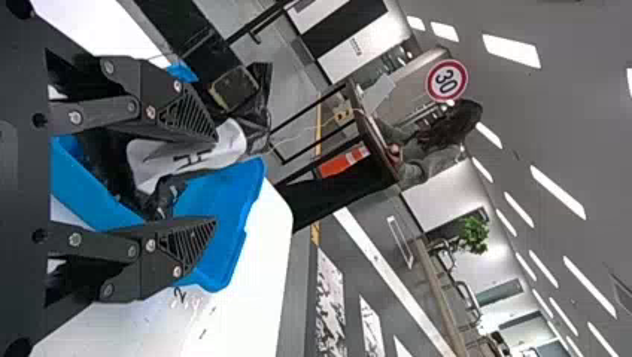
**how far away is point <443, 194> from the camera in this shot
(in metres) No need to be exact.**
~6.85 m.

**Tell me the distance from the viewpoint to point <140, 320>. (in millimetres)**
~339 mm.

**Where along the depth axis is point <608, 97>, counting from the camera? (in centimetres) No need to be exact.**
~270 cm.

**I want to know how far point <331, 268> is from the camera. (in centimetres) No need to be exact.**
~282 cm.

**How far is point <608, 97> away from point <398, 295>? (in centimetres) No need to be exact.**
~299 cm.

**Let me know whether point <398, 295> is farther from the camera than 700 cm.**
No.

